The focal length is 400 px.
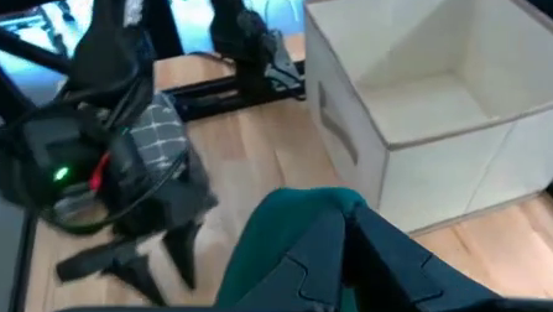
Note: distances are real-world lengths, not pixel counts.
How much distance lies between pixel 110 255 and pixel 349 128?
0.294 meters

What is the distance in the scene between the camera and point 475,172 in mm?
459

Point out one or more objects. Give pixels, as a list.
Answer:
- towel (274, 240)

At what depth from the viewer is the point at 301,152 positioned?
2.146ft

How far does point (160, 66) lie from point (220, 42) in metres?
0.266

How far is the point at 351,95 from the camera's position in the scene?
44.7 centimetres

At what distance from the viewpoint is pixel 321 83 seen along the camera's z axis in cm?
57.4

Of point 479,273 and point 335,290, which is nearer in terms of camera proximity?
point 335,290

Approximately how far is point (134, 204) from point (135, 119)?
0.271 feet

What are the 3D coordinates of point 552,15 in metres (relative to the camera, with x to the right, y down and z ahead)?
(1.408, -0.718, 1.916)

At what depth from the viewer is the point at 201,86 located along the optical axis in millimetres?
764

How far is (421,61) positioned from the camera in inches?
26.84

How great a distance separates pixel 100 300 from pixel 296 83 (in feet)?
1.500

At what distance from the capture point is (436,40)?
658 mm

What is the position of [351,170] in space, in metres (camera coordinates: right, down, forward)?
(0.101, 0.019, 0.526)

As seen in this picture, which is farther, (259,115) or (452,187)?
(259,115)

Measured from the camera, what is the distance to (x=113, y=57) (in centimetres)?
38.5

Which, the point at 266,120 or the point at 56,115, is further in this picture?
the point at 266,120
